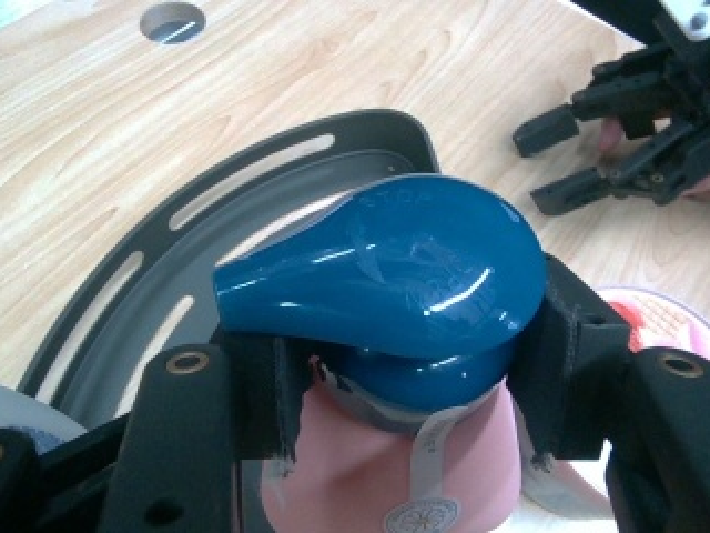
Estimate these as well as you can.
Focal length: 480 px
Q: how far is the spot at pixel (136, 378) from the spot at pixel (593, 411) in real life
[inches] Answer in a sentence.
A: The segment joining the spot at pixel (593, 411) and the spot at pixel (136, 378) has a length of 9.0 in.
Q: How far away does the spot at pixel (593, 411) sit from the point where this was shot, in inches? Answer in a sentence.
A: The spot at pixel (593, 411) is at a depth of 3.1 in.
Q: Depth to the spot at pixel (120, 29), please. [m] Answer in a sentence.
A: Seen from the camera, the spot at pixel (120, 29) lies at a depth of 0.363 m.
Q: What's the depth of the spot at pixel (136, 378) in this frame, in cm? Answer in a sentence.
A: The spot at pixel (136, 378) lies at roughly 24.7 cm from the camera.
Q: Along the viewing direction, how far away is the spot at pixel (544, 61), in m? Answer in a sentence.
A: Seen from the camera, the spot at pixel (544, 61) lies at a depth of 0.383 m.
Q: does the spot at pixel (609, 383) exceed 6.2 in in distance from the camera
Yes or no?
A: No
